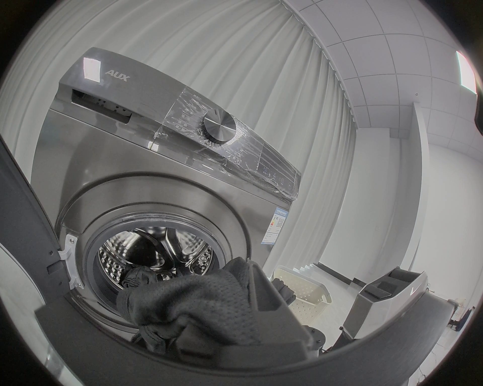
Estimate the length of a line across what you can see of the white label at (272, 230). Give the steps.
Physical size ≈ 11.1 cm
Endpoints: (267, 244), (282, 209)
Size in pixels = √((282 - 267)² + (244 - 209)²) = 38 px
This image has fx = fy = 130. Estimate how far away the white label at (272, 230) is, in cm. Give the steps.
Depth = focal length × physical size / size in pixels = 130 × 11.1 / 38 = 38.0 cm
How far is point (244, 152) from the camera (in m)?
0.25
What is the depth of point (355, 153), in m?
1.99
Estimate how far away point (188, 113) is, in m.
0.18
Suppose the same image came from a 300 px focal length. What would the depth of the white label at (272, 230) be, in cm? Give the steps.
Depth = focal length × physical size / size in pixels = 300 × 11.1 / 38 = 87.6 cm
